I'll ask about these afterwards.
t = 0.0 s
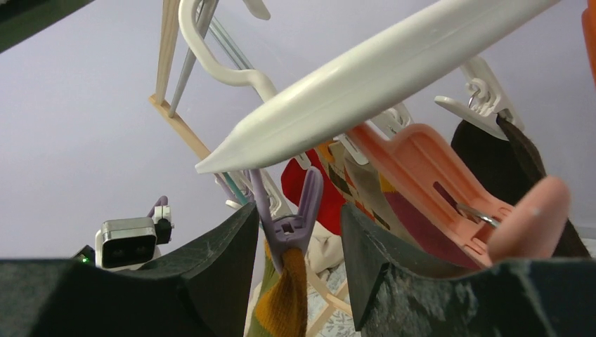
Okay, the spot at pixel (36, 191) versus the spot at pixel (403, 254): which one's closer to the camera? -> The spot at pixel (403, 254).
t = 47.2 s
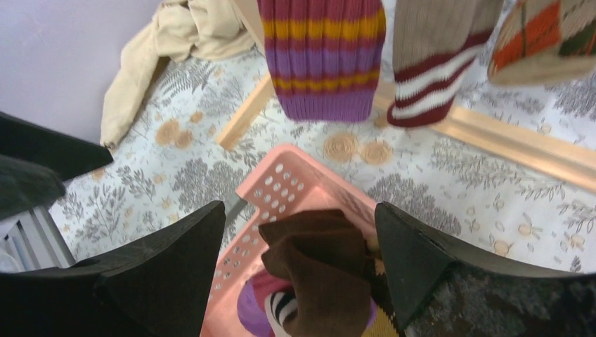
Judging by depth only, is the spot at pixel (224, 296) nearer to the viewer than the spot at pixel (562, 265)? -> No
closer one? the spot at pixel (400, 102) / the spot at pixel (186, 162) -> It's the spot at pixel (400, 102).
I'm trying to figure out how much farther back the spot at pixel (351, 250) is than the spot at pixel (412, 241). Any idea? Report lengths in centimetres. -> My estimate is 11.9 centimetres.
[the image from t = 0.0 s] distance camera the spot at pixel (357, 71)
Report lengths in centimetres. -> I'd estimate 8.5 centimetres.
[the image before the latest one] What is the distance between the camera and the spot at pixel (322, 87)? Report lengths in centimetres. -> The camera is 8.8 centimetres from the spot at pixel (322, 87).
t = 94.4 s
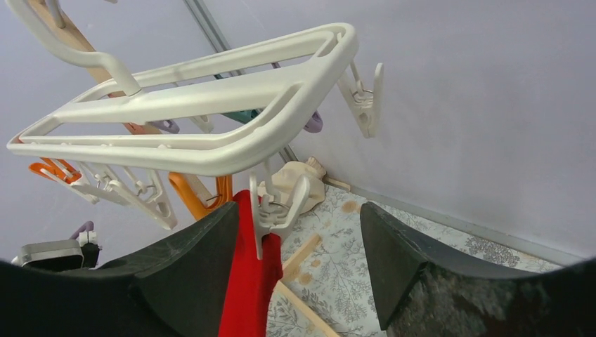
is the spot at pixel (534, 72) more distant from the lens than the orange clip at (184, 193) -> Yes
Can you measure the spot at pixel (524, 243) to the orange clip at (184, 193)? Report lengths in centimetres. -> Best guess: 52.9 centimetres.
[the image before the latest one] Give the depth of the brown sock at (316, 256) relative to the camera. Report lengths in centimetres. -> Looks like 21.0 centimetres.
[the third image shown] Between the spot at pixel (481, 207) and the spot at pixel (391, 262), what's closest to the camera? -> The spot at pixel (391, 262) is nearer.
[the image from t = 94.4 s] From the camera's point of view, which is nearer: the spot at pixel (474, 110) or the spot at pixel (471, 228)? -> The spot at pixel (474, 110) is in front.
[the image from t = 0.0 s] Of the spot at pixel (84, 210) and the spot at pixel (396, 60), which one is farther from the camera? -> I'd go with the spot at pixel (84, 210).
